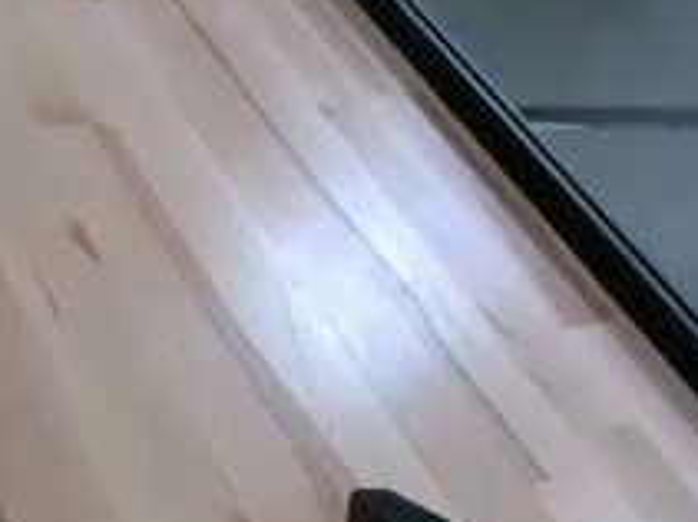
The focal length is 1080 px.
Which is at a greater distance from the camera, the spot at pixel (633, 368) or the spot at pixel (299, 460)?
the spot at pixel (633, 368)
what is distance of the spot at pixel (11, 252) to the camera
40.4cm
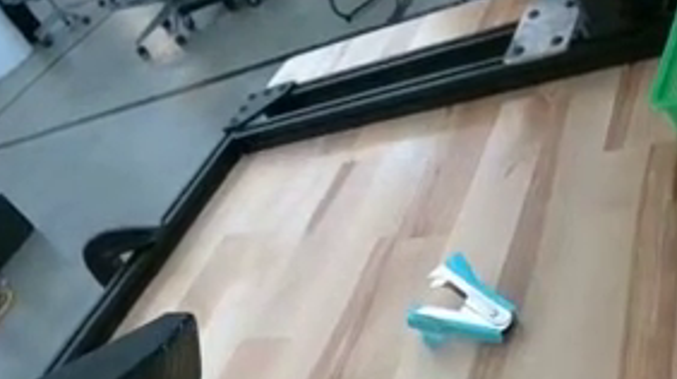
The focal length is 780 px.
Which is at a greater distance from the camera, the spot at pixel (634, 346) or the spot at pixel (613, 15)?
the spot at pixel (613, 15)
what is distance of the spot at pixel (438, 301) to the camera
44.3cm
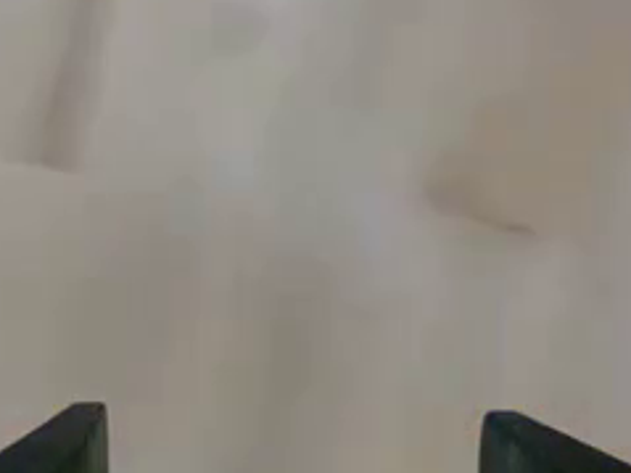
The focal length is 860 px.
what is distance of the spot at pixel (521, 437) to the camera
9.8cm
